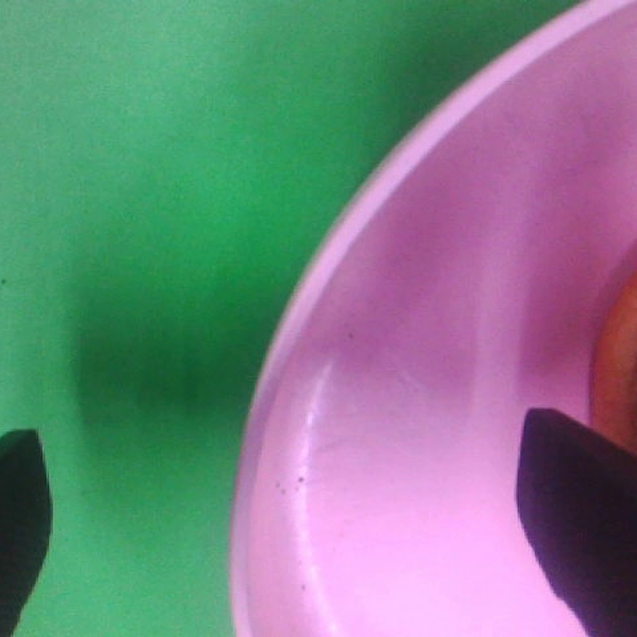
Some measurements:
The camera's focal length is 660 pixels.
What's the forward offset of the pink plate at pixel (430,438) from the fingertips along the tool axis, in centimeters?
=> 1.4
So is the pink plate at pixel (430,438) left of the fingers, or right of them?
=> right
